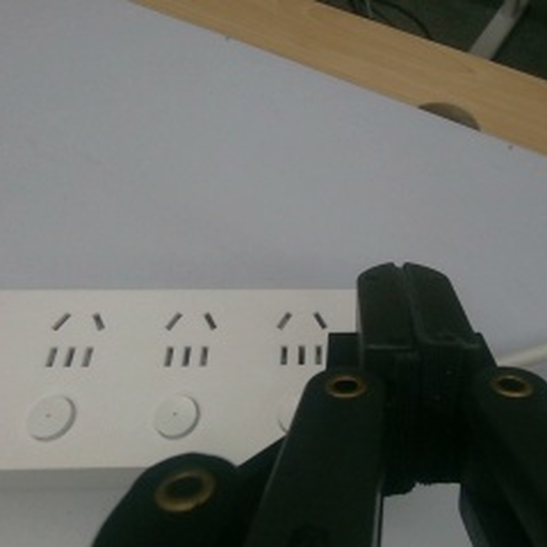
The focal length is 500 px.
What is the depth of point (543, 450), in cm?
5.9
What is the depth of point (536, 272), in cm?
24.1
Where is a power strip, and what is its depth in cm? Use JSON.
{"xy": [92, 370], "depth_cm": 17.4}
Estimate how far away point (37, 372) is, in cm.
17.3
